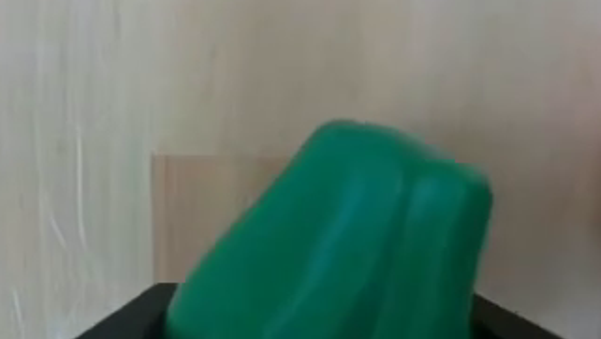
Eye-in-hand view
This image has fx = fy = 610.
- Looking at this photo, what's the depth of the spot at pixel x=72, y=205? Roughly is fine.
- From the viewpoint of this photo, the spot at pixel x=72, y=205 is 121 mm away.
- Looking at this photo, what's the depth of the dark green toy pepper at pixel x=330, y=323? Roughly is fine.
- From the viewpoint of this photo, the dark green toy pepper at pixel x=330, y=323 is 80 mm away.
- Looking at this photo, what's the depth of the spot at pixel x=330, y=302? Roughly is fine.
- From the viewpoint of this photo, the spot at pixel x=330, y=302 is 80 mm away.
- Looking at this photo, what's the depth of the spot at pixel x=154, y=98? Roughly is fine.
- From the viewpoint of this photo, the spot at pixel x=154, y=98 is 119 mm away.
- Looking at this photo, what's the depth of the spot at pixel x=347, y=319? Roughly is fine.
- From the viewpoint of this photo, the spot at pixel x=347, y=319 is 80 mm away.
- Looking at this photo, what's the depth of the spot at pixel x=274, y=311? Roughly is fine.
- From the viewpoint of this photo, the spot at pixel x=274, y=311 is 80 mm away.
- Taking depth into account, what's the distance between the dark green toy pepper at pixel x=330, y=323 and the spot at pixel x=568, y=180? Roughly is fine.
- The straight-line distance between the dark green toy pepper at pixel x=330, y=323 and the spot at pixel x=568, y=180 is 67 mm.
